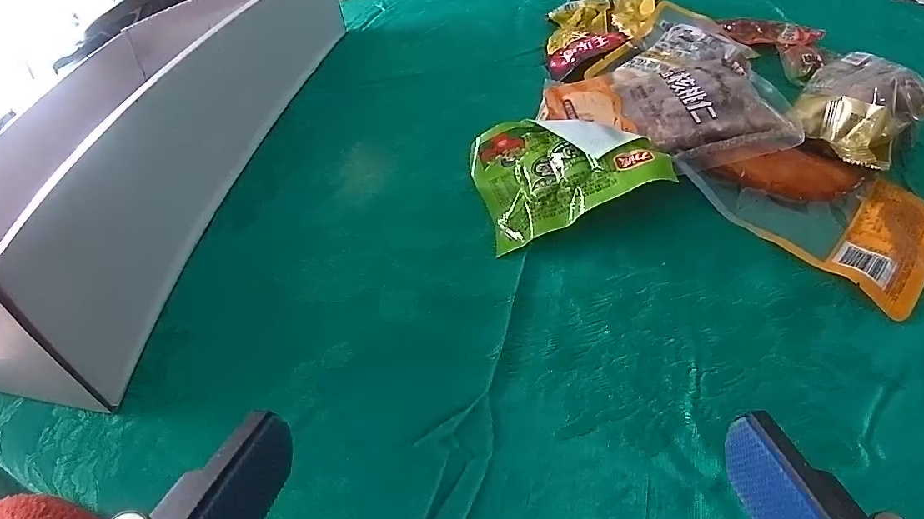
the green packet measured length:
8 centimetres
closer to viewer the green cloth vs the barcode at x=876, y=266:
the green cloth
the green packet depth from viewpoint:
24 centimetres
real distance the green packet at x=542, y=172 to the green cloth at x=505, y=496:
15 centimetres
